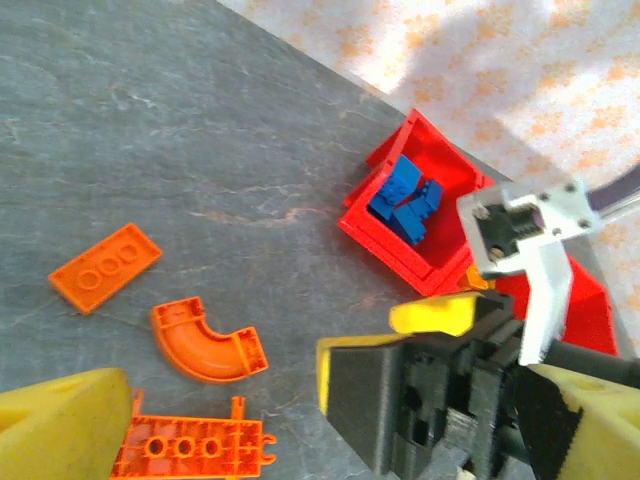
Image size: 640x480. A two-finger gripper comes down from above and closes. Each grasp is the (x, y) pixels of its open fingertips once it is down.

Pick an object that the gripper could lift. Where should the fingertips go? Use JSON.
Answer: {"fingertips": [[79, 242], [137, 298]]}

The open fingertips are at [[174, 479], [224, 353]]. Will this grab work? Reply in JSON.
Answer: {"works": false, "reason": "finger_hits_object"}

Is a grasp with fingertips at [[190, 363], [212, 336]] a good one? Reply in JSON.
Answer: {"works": false, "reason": "too_narrow"}

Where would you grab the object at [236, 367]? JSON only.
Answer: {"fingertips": [[182, 394], [219, 317]]}

